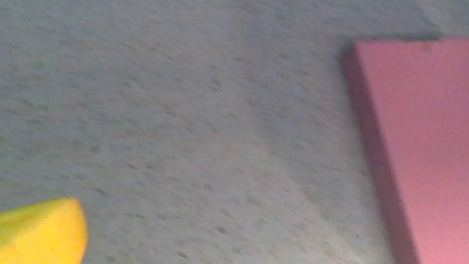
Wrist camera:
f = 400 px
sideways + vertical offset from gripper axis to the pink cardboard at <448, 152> Right by 5.0 inches and down by 4.4 inches.
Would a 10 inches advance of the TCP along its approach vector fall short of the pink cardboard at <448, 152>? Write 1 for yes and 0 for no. 0
